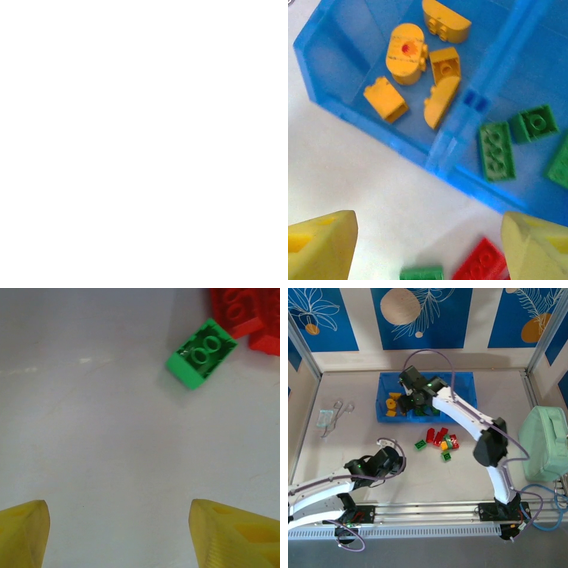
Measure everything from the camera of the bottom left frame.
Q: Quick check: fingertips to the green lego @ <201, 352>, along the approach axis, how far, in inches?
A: That'd be 4.3 inches.
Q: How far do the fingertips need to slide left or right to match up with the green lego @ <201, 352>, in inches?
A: It's 2.4 inches to the right.
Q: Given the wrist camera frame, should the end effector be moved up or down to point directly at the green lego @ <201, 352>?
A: Nudge it up.
